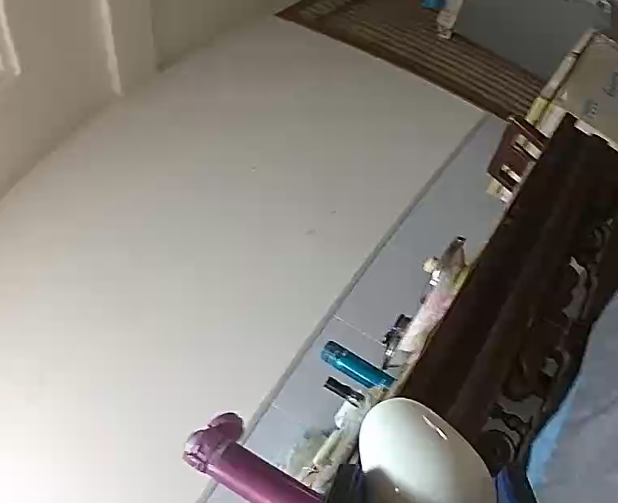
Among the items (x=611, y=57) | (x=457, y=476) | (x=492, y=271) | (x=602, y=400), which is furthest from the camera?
(x=611, y=57)

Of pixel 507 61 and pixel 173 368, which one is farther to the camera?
pixel 507 61

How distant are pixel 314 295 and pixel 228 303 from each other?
326 mm

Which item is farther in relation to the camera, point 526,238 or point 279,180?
point 279,180

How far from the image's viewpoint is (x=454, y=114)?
2.565 metres

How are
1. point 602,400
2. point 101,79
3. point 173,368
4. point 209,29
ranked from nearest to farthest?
point 602,400, point 173,368, point 101,79, point 209,29

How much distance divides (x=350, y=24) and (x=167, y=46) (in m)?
1.176

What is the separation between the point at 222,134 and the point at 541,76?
201.7 cm

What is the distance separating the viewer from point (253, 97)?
2.545 metres

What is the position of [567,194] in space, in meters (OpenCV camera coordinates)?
(0.446, -0.114, 0.794)

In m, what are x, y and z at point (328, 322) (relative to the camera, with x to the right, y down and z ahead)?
(0.069, 0.257, 1.797)

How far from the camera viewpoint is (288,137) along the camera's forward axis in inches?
93.14

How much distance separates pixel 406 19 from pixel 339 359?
2673mm

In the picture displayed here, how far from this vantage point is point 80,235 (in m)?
2.036

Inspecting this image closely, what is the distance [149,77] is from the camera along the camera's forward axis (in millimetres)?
2604

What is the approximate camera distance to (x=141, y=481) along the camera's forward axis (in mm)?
1481

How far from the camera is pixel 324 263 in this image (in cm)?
195.8

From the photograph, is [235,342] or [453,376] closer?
[453,376]

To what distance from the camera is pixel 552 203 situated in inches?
30.67

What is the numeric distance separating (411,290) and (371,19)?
84.00 inches

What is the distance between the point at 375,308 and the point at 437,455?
1.748 meters

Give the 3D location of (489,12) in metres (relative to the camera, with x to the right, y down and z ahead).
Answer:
(1.033, -1.575, 2.792)

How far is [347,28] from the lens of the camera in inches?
118.95
